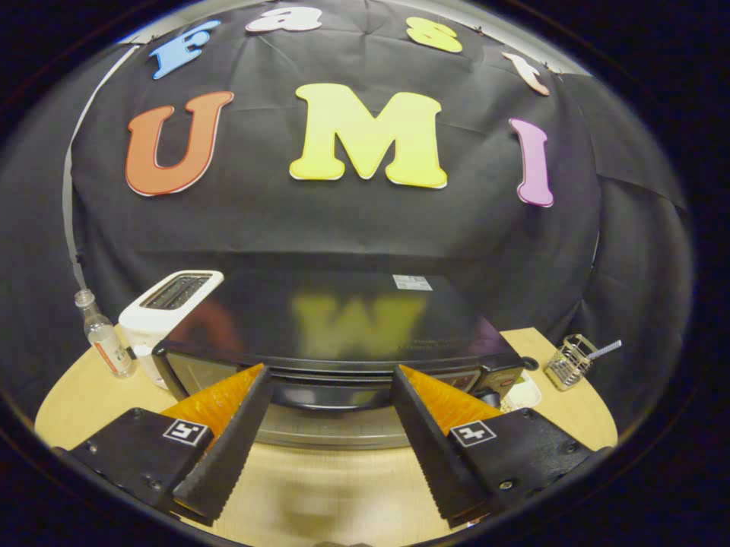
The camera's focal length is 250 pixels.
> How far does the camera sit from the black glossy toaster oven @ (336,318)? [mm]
222
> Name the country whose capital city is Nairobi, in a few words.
Kenya
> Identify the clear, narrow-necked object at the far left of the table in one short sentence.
It is a clear bottle with a label.
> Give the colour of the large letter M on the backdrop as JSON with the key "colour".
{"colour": "yellow"}
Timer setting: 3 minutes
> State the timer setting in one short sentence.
The timer is set to 3 minutes.
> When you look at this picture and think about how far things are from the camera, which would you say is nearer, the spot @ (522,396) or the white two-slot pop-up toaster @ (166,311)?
white two-slot pop-up toaster
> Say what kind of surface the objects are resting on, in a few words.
A light wooden tabletop
